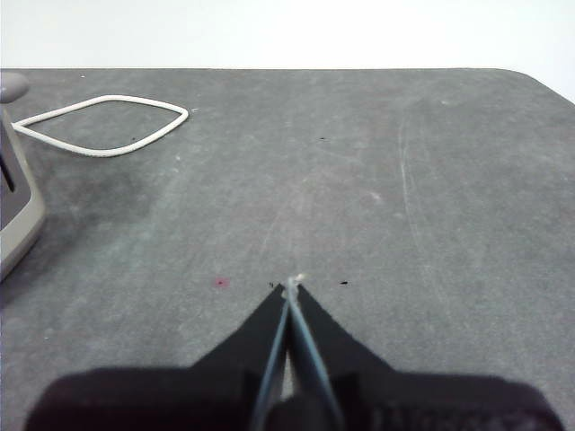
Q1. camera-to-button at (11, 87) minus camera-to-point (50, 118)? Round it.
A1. -29 cm

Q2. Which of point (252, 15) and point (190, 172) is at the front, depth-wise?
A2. Point (190, 172)

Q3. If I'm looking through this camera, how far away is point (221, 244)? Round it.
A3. 33 cm

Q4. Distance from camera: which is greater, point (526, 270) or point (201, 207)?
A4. Point (201, 207)

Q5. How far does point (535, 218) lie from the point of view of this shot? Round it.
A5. 36 cm

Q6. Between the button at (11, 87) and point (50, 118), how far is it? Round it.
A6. 33 cm

